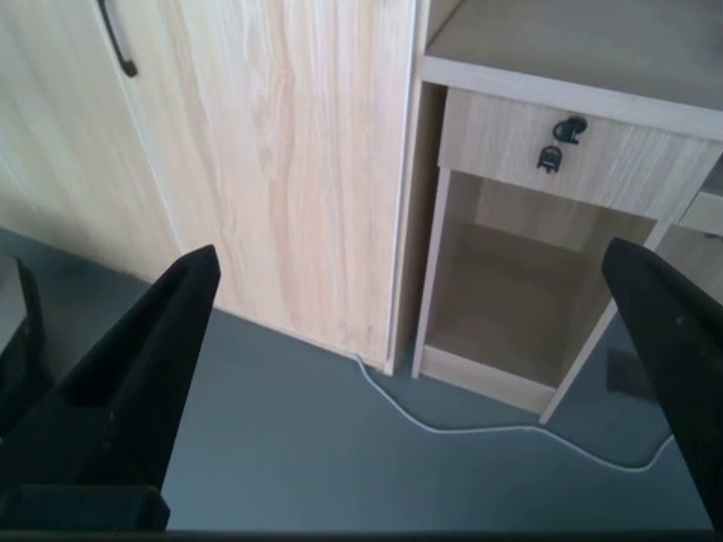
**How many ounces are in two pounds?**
32 ounces

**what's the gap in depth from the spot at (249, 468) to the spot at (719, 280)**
The gap is 0.139 m.

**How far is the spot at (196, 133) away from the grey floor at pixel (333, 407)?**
Roughly 0.532 m in a straight line.

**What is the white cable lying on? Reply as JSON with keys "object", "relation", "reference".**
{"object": "white cable", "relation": "on", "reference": "floor"}

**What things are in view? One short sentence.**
There are light wood cabinets, a drawer with a key in its lock, a white cable, a floor and dark gripper fingers.

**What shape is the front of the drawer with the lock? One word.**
Rectangular

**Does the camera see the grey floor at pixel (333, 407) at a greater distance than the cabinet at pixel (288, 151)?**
yes

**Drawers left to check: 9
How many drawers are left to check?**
9 drawers

